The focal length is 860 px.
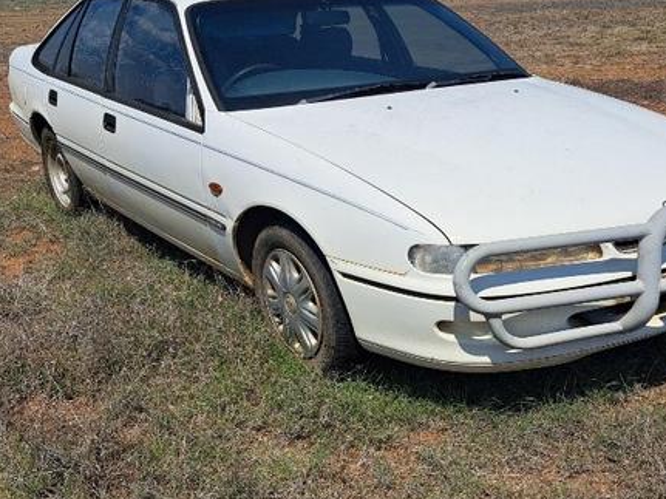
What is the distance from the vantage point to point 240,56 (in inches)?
158

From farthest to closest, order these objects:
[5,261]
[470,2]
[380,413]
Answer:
[470,2] → [5,261] → [380,413]

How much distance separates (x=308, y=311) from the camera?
11.3ft

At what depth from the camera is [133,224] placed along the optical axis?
566 cm

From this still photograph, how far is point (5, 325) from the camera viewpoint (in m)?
3.95

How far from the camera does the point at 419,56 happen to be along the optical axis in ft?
14.5

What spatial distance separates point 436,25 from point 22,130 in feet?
10.4

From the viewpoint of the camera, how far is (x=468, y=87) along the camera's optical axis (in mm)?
4129

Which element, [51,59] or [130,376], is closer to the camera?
[130,376]

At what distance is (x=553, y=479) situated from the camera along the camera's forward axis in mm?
2858

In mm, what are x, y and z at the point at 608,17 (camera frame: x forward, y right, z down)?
(20731, 6724, -5669)

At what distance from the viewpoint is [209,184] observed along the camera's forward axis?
376 centimetres

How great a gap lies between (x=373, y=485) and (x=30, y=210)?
4.00m

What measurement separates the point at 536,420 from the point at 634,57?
11230mm

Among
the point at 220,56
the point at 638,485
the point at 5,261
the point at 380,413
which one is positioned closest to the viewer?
the point at 638,485

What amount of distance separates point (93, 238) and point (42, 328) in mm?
1458

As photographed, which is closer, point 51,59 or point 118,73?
point 118,73

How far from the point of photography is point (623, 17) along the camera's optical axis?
20.6 metres

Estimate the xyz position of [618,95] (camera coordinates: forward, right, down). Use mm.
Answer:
(9854, 3321, -1796)

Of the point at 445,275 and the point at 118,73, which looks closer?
the point at 445,275

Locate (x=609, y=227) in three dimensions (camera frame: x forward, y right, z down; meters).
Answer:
(2.80, 0.91, -0.07)

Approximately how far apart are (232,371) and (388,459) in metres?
0.86

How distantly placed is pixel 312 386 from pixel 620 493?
3.99 ft
